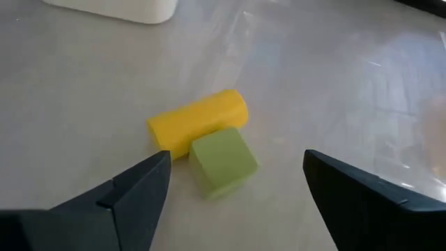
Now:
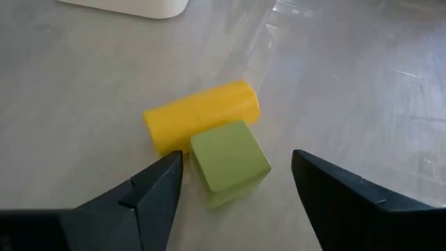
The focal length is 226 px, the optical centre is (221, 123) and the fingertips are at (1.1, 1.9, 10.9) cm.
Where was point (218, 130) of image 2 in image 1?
[215, 136]
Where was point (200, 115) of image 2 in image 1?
[198, 122]
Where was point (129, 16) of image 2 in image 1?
[122, 21]
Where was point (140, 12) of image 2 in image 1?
[133, 17]
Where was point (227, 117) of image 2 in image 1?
[221, 123]
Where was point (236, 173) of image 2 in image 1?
[232, 172]
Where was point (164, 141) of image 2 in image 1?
[168, 145]
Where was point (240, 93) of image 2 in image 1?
[231, 102]
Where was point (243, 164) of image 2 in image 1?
[237, 165]
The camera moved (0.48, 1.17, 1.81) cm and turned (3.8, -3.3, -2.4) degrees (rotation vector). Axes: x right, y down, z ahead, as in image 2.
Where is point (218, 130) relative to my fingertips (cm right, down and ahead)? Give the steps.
Match in image 1: (215, 136)
Lens distortion: small
Corrected for the turn = (215, 136) rotated by (-3.8, 3.3, 2.4) degrees = (227, 151)
Disparity in y = 151 − 130 = 21 px
Pixels from centre = 151 − 123 = 28 px
Depth = (focal length × move down − pixels from centre × move ahead) ÷ disparity = (226 × 1.17 − 28 × 1.81) ÷ 21 = (264.42 − 50.68) ÷ 21 = 213.74 ÷ 21 = 10.2 cm
Right of the camera = (x − centre x) × depth ÷ focal length = (218 − 221) × 10.2 ÷ 226 = -0.1 cm
Down from the camera = (y − centre y) × depth ÷ focal length = (130 − 123) × 10.2 ÷ 226 = 0.3 cm
Offset = (right, down, depth) − fingertips = (-0.1, 0.3, 10.2) − (1.1, 1.9, 10.9) = (-1.2, -1.6, -0.7) cm
Between the fingers? maybe
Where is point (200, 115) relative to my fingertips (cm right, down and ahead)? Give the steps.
Match in image 1: (198, 122)
Lens distortion: small
Corrected for the turn = (198, 122) rotated by (-3.8, 3.3, 2.4) degrees = (211, 136)
Disparity in y = 136 − 115 = 21 px
Pixels from centre = 136 − 123 = 13 px
Depth = (focal length × move down − pixels from centre × move ahead) ÷ disparity = (226 × 1.17 − 13 × 1.81) ÷ 21 = (264.42 − 23.53) ÷ 21 = 240.89 ÷ 21 = 11.5 cm
Right of the camera = (x − centre x) × depth ÷ focal length = (200 − 221) × 11.5 ÷ 226 = -1.1 cm
Down from the camera = (y − centre y) × depth ÷ focal length = (115 − 123) × 11.5 ÷ 226 = -0.4 cm
Offset = (right, down, depth) − fingertips = (-1.1, -0.4, 11.5) − (1.1, 1.9, 10.9) = (-2.2, -2.3, 0.6) cm
Between the fingers? no
